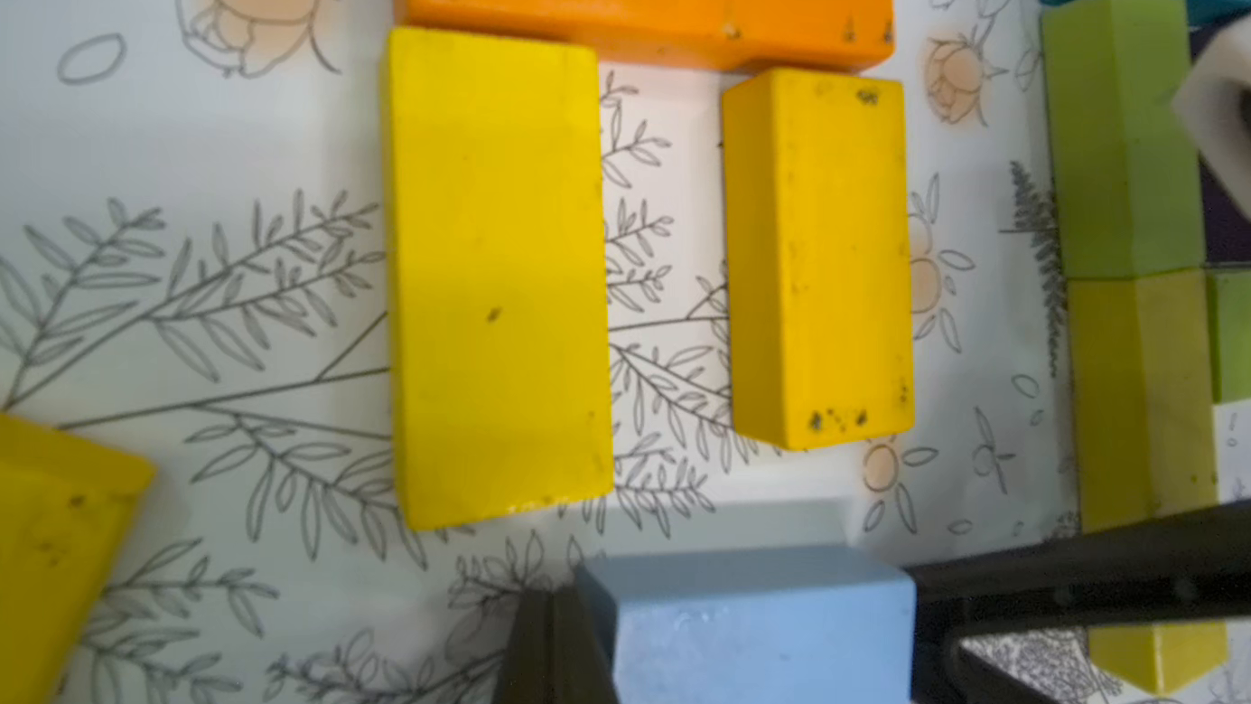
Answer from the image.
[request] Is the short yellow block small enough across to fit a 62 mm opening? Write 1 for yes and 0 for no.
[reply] 1
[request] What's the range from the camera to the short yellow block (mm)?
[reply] Approx. 102 mm.
